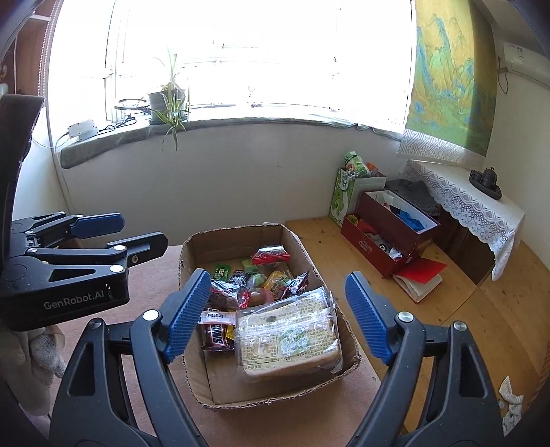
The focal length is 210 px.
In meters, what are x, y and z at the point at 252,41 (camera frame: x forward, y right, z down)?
(1.082, -0.167, -1.214)

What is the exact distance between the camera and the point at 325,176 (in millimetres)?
868

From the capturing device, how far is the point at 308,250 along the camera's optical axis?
78.0cm

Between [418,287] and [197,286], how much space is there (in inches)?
28.73

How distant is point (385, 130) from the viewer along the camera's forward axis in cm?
81.9

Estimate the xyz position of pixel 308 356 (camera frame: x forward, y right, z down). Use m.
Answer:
(0.170, 0.031, 0.133)

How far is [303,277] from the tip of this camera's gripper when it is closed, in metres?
0.14

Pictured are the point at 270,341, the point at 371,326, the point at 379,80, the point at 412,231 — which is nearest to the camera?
the point at 371,326

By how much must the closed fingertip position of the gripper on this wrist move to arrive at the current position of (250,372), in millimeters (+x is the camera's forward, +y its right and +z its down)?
(44, -28, 123)

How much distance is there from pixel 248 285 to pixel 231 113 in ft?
2.16

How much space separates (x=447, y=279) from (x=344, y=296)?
48.8 centimetres

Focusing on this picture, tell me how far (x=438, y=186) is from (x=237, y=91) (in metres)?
1.32

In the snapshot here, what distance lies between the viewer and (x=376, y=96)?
4.953 feet

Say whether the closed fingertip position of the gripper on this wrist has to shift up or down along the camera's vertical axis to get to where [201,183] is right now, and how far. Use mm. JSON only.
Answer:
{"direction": "up", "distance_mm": 155}

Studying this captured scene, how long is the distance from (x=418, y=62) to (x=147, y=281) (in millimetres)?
1272

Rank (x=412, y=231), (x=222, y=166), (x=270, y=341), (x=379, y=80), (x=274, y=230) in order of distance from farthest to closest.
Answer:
(x=379, y=80) > (x=222, y=166) > (x=412, y=231) > (x=274, y=230) > (x=270, y=341)

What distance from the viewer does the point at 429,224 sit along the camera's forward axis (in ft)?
2.17

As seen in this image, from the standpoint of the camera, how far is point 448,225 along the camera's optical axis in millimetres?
959

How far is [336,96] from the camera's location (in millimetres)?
1435

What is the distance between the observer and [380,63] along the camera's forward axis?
1341 millimetres

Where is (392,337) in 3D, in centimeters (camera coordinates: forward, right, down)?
(6.5, 4.6, 4.8)

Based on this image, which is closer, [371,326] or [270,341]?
[371,326]

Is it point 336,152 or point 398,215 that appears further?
point 336,152

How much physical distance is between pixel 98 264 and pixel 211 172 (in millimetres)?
667

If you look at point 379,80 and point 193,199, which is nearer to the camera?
point 193,199

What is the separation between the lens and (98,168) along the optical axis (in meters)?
0.55

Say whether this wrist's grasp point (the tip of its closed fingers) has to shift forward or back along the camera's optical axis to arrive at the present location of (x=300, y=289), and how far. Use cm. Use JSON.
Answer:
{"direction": "forward", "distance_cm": 11.3}
